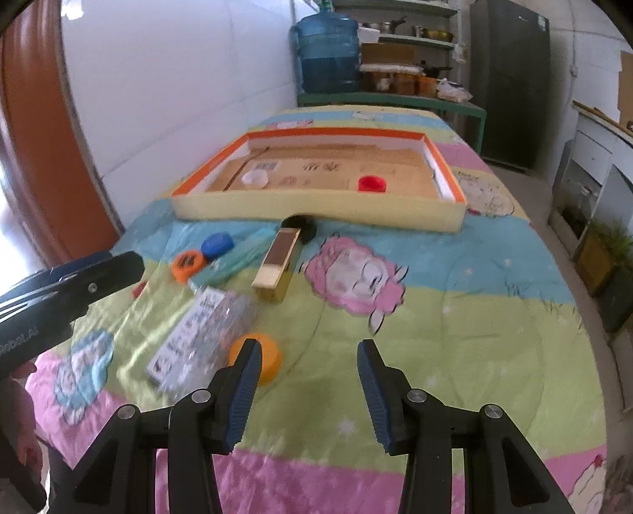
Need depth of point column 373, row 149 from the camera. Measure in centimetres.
37.6 centimeters
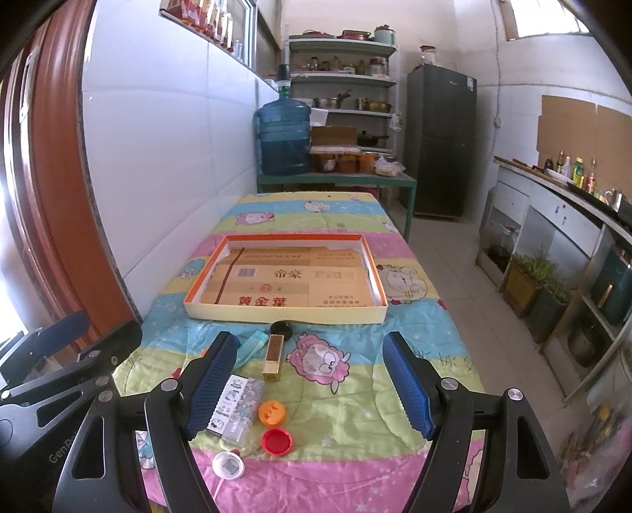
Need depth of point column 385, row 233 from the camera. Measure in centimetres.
59.8 centimeters
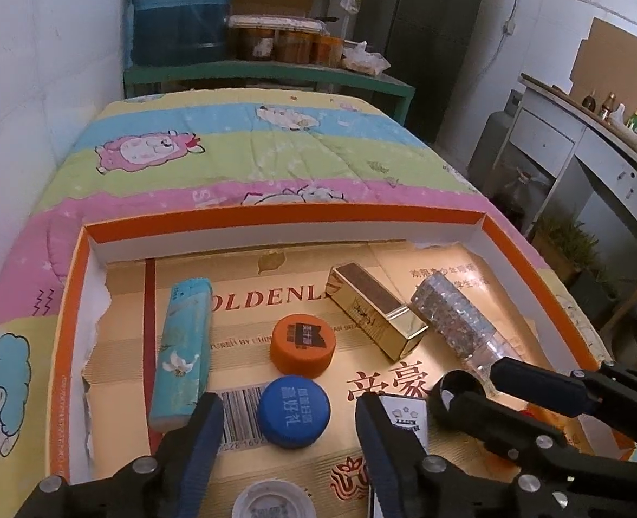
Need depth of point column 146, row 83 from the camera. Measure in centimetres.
66.3 centimeters
